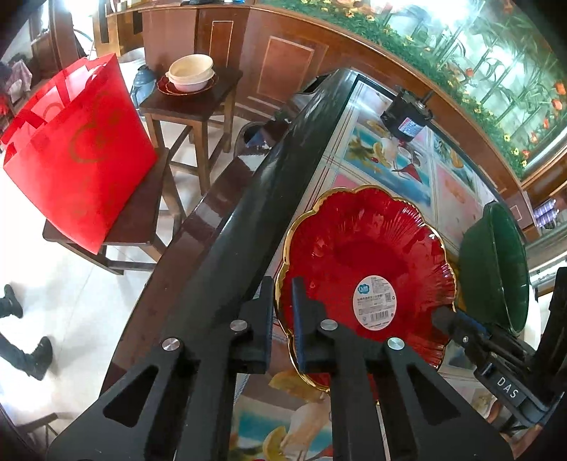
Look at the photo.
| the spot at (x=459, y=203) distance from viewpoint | 242 mm. |
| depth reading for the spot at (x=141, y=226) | 377 mm. |
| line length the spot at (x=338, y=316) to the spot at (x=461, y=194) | 297 mm. |
